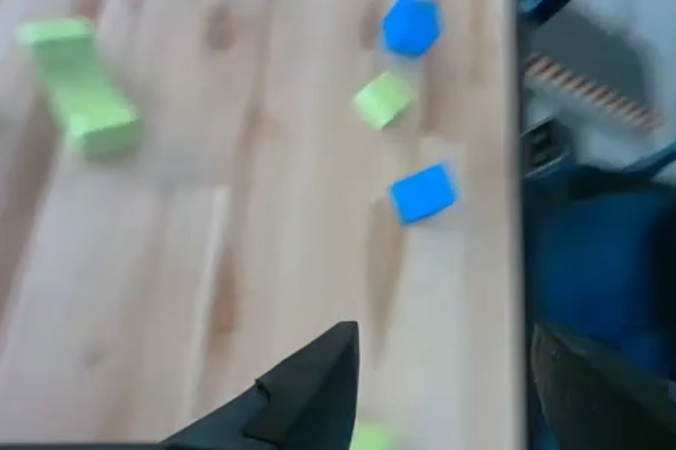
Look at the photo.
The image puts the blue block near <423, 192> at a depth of 13 in.
